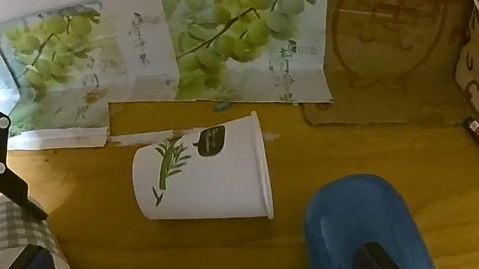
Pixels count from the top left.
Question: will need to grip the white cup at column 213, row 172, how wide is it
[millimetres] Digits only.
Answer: 56

